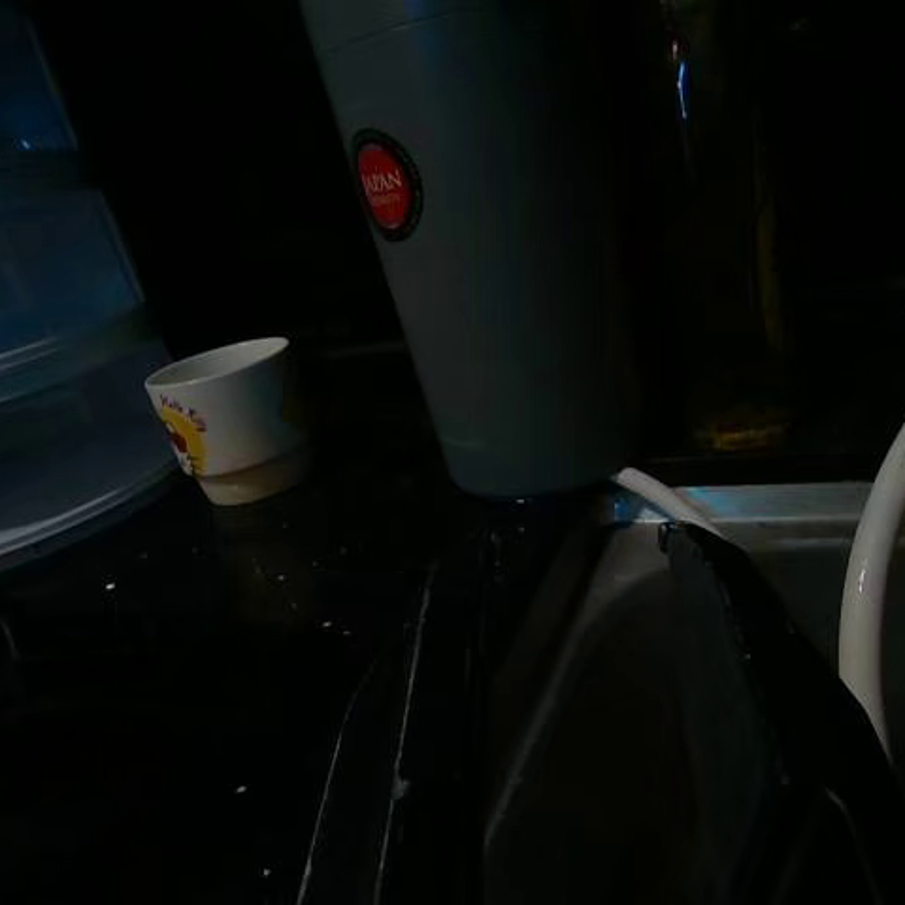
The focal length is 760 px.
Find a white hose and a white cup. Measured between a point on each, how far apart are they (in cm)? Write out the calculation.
White hose: at (860, 626), depth ≈ 21.7 cm
White cup: at (219, 400), depth ≈ 43.6 cm
Offset in the image plane ≈ 27.9 cm
Depth offset = 43.6 − 21.7 = 21.9 cm
Straight-line distance = √(offset in the image plane² + depth offset²) = √(27.9² + 21.9²) = 35.5 cm
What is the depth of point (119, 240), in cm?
51.2
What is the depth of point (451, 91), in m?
0.311
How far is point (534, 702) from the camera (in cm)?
30.2
